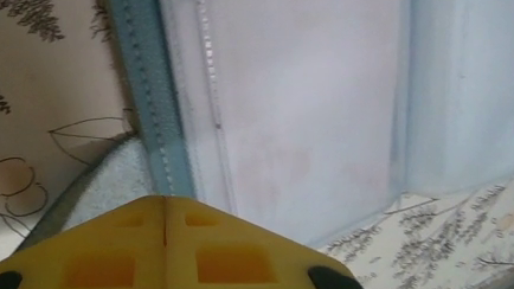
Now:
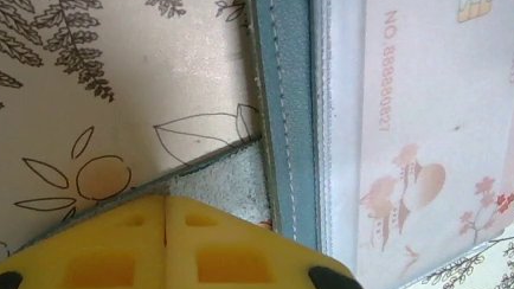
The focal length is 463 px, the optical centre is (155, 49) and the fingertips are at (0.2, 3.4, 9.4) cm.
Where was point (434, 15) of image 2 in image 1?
[278, 25]
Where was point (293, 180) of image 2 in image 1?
[168, 164]
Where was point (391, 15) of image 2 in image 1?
[235, 25]
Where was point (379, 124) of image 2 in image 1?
[236, 116]
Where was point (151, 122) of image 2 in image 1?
[45, 128]
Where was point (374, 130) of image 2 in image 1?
[232, 121]
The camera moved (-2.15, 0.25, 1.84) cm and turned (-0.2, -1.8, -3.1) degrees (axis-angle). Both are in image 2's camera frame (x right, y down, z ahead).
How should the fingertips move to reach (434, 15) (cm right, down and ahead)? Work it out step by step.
Match in image 1: (278, 25)
Lens distortion: small
With the camera's turn undone = (278, 25) rotated by (0.2, 1.8, 3.1) degrees = (295, 30)
Parallax in x = 295 − 434 = -139 px
Pixels from centre = 295 − 155 = 140 px
Depth = (focal length × move right − pixels from centre × move ahead) ÷ parallax = (463 × (-2.15) − 140 × 1.84) ÷ (-139) = (-995.45 − 257.6) ÷ (-139) = -1253.05 ÷ (-139) = 9.0 cm
Right of the camera = (x − centre x) × depth ÷ focal length = (434 − 155) × 9.0 ÷ 463 = 5.4 cm
Down from the camera = (y − centre y) × depth ÷ focal length = (15 − 49) × 9.0 ÷ 463 = -0.7 cm
Offset = (right, down, depth) − fingertips = (5.4, -0.7, 9.0) − (0.2, 3.4, 9.4) = (5.2, -4.1, -0.4) cm
Between the fingers? no
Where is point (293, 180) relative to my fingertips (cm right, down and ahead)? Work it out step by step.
Match in image 1: (168, 164)
Lens distortion: small
With the camera's turn undone = (168, 164) rotated by (0.2, 1.8, 3.1) degrees = (176, 163)
Parallax in x = 176 − 293 = -117 px
Pixels from centre = 176 − 155 = 21 px
Depth = (focal length × move right − pixels from centre × move ahead) ÷ parallax = (463 × (-2.15) − 21 × 1.84) ÷ (-117) = (-995.45 − 38.64) ÷ (-117) = -1034.09 ÷ (-117) = 8.8 cm
Right of the camera = (x − centre x) × depth ÷ focal length = (293 − 155) × 8.8 ÷ 463 = 2.6 cm
Down from the camera = (y − centre y) × depth ÷ focal length = (180 − 49) × 8.8 ÷ 463 = 2.5 cm
Offset = (right, down, depth) − fingertips = (2.6, 2.5, 8.8) − (0.2, 3.4, 9.4) = (2.4, -0.9, -0.6) cm
Between the fingers? maybe
